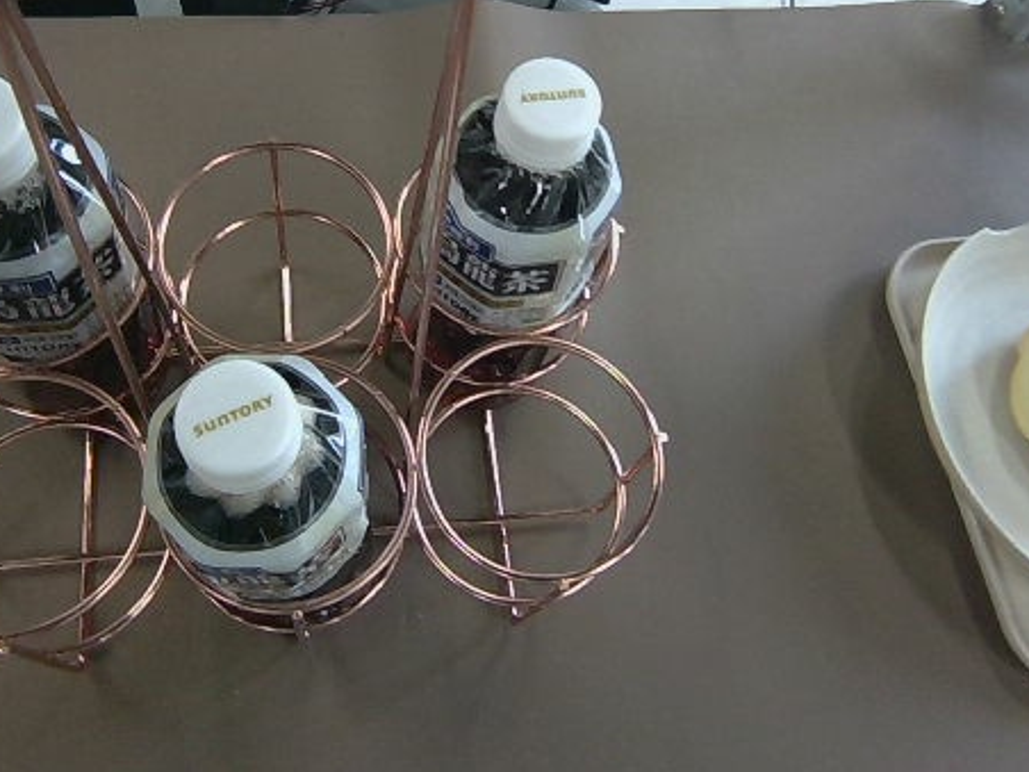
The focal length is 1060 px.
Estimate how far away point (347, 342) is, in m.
0.502
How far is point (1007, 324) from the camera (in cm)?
54.6
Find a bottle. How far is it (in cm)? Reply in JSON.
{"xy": [256, 445], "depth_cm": 26.9}
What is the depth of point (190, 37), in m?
0.555
